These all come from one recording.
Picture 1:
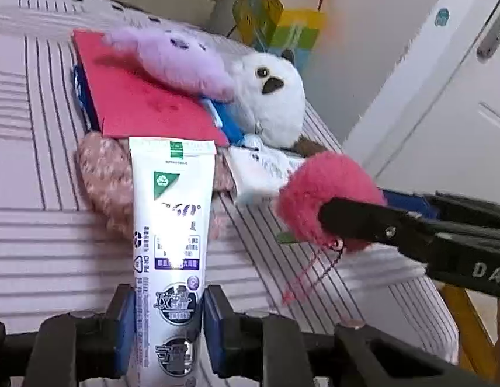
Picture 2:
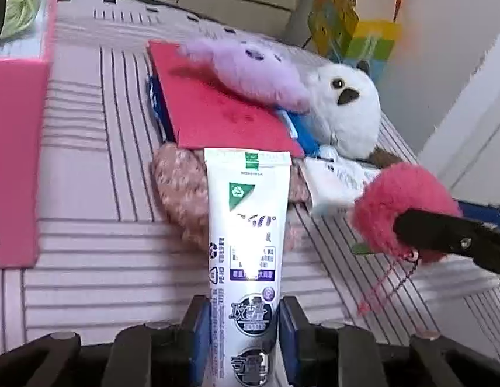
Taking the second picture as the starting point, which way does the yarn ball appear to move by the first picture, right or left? left
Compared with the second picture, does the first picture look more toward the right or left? right
